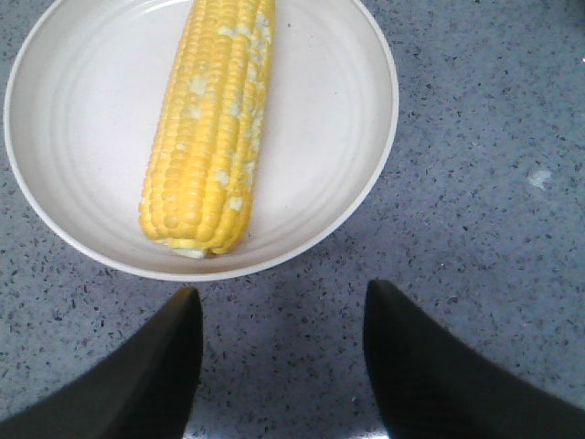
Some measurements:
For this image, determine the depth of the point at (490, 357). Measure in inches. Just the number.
8.2
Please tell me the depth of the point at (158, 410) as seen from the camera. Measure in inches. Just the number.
3.1
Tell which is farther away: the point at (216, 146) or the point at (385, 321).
point at (216, 146)
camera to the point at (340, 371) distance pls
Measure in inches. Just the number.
8.0
